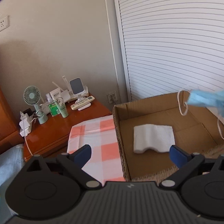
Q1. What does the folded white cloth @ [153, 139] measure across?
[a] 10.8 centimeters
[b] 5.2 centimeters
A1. [a] 10.8 centimeters

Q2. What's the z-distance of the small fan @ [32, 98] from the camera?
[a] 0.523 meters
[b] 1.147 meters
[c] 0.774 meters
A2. [a] 0.523 meters

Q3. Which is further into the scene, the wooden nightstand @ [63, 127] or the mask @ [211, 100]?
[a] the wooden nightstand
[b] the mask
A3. [a] the wooden nightstand

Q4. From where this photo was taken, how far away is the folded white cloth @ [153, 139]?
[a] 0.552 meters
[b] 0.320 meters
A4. [b] 0.320 meters

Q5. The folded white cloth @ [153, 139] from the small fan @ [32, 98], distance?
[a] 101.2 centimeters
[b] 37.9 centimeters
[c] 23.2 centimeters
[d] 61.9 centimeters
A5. [d] 61.9 centimeters

